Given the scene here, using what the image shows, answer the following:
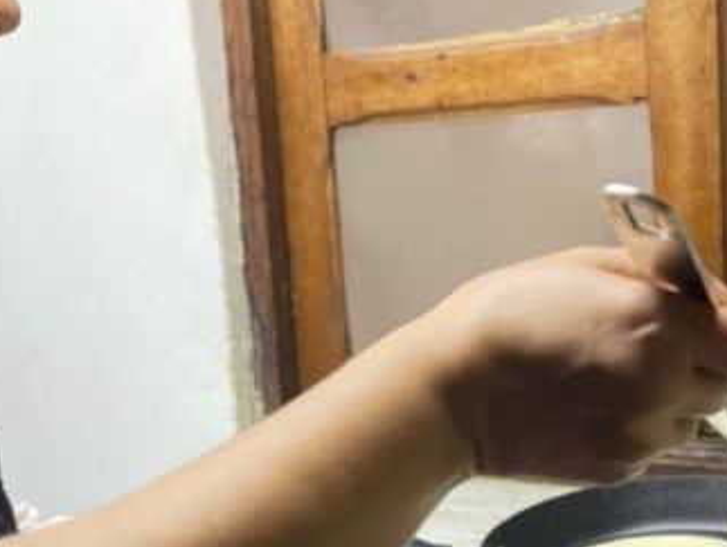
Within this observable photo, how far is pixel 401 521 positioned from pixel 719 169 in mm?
911

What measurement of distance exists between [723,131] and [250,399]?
610mm

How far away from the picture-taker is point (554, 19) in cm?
139

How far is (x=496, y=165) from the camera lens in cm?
145

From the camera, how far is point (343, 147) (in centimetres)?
146

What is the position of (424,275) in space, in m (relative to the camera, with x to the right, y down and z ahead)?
(0.07, 0.00, 1.50)

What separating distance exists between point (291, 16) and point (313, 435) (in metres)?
1.06

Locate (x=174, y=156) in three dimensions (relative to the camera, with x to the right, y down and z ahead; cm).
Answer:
(-22, -14, 144)

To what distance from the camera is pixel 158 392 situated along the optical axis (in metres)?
1.50

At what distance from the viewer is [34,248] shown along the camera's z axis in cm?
153

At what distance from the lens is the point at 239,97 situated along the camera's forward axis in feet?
4.66

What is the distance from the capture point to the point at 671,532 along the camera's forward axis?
1.09 metres

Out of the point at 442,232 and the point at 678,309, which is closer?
the point at 678,309

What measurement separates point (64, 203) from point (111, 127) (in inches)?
4.6

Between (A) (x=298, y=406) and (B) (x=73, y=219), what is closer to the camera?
(A) (x=298, y=406)

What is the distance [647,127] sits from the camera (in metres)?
1.34

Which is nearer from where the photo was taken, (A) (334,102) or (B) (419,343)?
(B) (419,343)

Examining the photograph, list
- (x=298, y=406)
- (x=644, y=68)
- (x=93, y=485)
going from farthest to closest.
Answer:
(x=93, y=485) → (x=644, y=68) → (x=298, y=406)

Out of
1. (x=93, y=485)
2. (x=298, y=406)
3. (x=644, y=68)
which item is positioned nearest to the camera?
(x=298, y=406)

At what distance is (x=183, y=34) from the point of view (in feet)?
4.63

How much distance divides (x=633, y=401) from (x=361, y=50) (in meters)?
0.96

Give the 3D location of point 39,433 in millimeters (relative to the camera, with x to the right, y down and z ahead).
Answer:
(-424, 209, 1575)

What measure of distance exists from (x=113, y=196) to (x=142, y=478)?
36 cm
